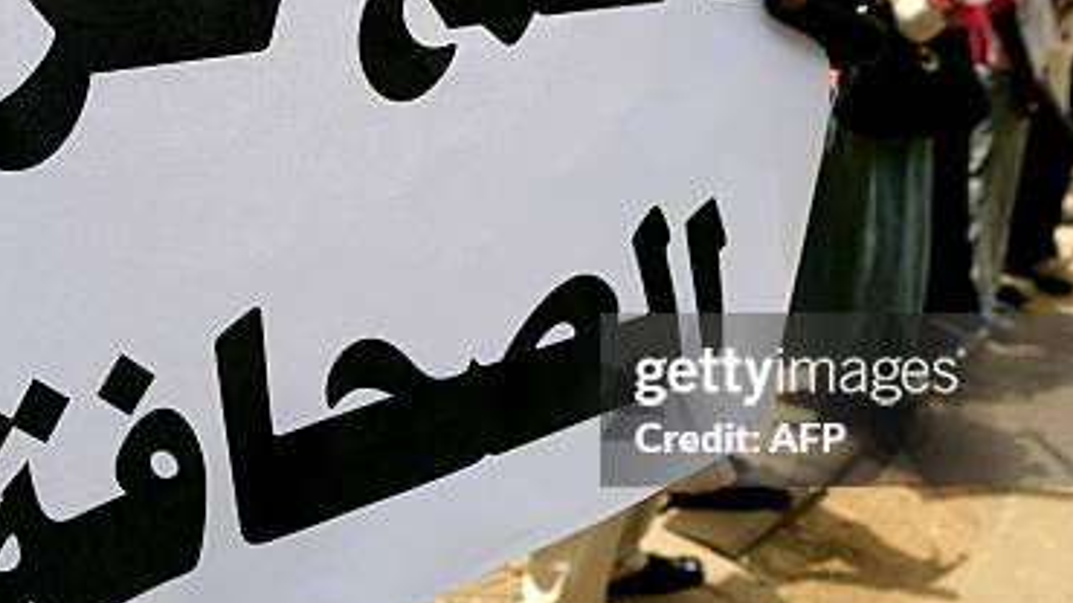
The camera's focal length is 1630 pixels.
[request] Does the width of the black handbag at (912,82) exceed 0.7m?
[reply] No.
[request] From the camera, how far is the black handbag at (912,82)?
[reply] That's 3.65m.
